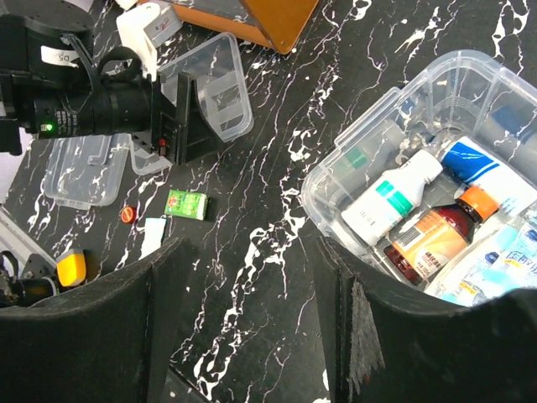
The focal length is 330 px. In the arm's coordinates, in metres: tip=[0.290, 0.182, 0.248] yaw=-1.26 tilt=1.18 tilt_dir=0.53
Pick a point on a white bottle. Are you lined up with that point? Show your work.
White bottle: at (393, 197)
Going straight down, the gripper lands at: (356, 267)
Gap right in the picture: about 0.048 m
Gap up in the picture: about 0.061 m
Picture right, in the arm's axes = (cos(yaw), sin(yaw)) = (cos(-1.26), sin(-1.26)) = (0.306, -0.952)
Picture up, in the arm's axes = (-sin(yaw), cos(yaw)) = (0.952, 0.306)
Move = gap right * picture right + gap up * picture up = 0.048 * (0.306, -0.952) + 0.061 * (0.952, 0.306) = (0.073, -0.027) m
Goal = tip + move = (0.290, 0.182) + (0.073, -0.027) = (0.363, 0.155) m
Distance to move = sqrt(0.073^2 + (-0.027)^2) = 0.078 m
Lined up (within 0.02 m)? 0.078 >= 0.02, so no
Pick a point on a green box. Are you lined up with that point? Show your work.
Green box: at (185, 205)
Going straight down, the gripper lands at: (356, 267)
Gap right in the picture: about -0.213 m
Gap up in the picture: about 0.086 m
Picture right, in the arm's axes = (cos(yaw), sin(yaw)) = (cos(-1.26), sin(-1.26)) = (0.306, -0.952)
Picture up, in the arm's axes = (-sin(yaw), cos(yaw)) = (0.952, 0.306)
Move = gap right * picture right + gap up * picture up = -0.213 * (0.306, -0.952) + 0.086 * (0.952, 0.306) = (0.017, 0.229) m
Goal = tip + move = (0.290, 0.182) + (0.017, 0.229) = (0.307, 0.411) m
Distance to move = sqrt(0.017^2 + 0.229^2) = 0.230 m
Lined up (within 0.02 m)? 0.230 >= 0.02, so no
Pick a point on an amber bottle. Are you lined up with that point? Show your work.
Amber bottle: at (436, 235)
Going straight down, the gripper lands at: (356, 267)
Gap right in the picture: about 0.080 m
Gap up in the picture: about 0.023 m
Picture right, in the arm's axes = (cos(yaw), sin(yaw)) = (cos(-1.26), sin(-1.26)) = (0.306, -0.952)
Picture up, in the arm's axes = (-sin(yaw), cos(yaw)) = (0.952, 0.306)
Move = gap right * picture right + gap up * picture up = 0.080 * (0.306, -0.952) + 0.023 * (0.952, 0.306) = (0.046, -0.069) m
Goal = tip + move = (0.290, 0.182) + (0.046, -0.069) = (0.336, 0.113) m
Distance to move = sqrt(0.046^2 + (-0.069)^2) = 0.083 m
Lined up (within 0.02 m)? 0.083 >= 0.02, so no
